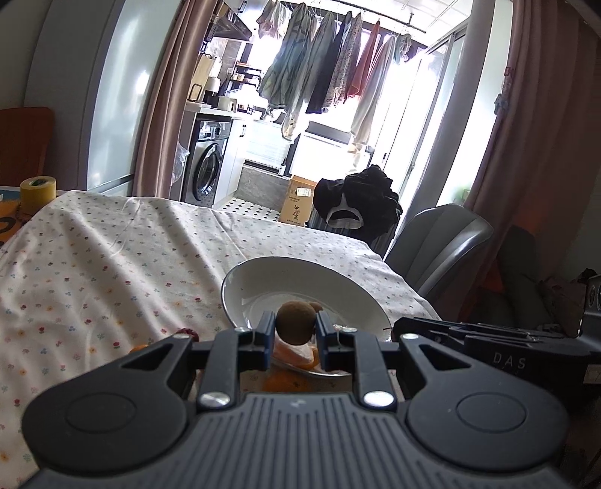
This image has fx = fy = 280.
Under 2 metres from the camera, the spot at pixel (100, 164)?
yes
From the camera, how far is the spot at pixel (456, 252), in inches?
Roughly 33.0 inches from the viewpoint.
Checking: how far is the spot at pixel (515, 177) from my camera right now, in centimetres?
Estimated at 94.7 centimetres.
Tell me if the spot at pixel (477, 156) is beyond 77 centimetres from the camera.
yes
